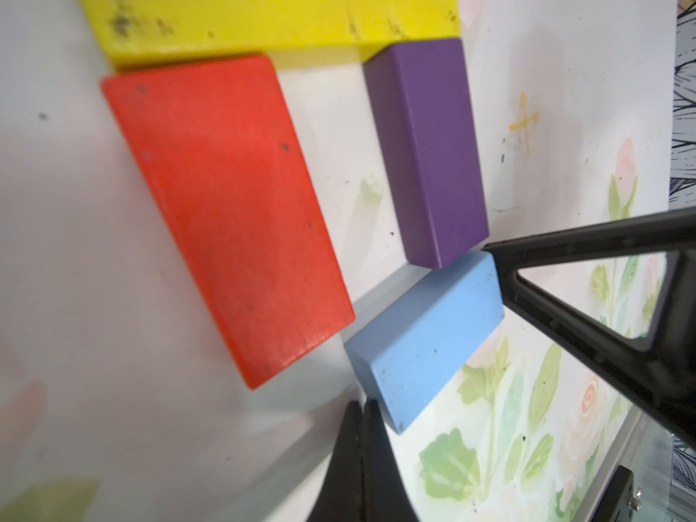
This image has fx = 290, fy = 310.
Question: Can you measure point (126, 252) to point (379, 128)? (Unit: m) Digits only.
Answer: 0.070

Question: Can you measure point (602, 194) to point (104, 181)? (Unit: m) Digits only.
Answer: 0.253

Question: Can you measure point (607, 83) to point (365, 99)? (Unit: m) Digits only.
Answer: 0.187

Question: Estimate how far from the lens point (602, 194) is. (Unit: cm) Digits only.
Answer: 18.5

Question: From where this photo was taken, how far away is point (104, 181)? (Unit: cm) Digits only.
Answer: 6.1

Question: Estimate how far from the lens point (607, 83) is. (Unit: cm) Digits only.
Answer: 17.1

